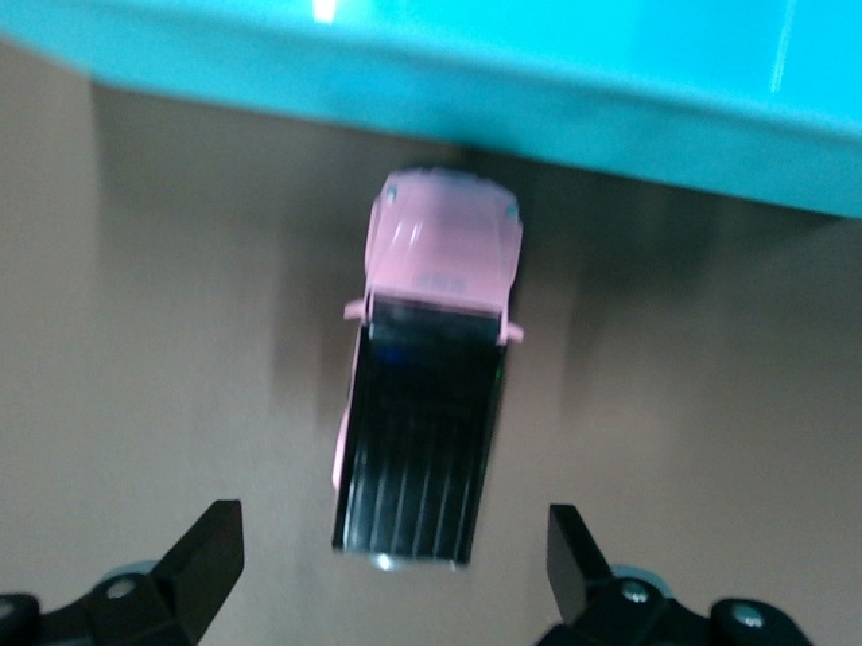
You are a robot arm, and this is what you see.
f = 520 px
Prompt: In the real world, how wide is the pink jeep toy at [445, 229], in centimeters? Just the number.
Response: 5.0

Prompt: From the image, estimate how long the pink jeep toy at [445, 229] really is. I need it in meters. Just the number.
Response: 0.138

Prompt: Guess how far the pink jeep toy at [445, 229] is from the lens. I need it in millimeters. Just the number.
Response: 177

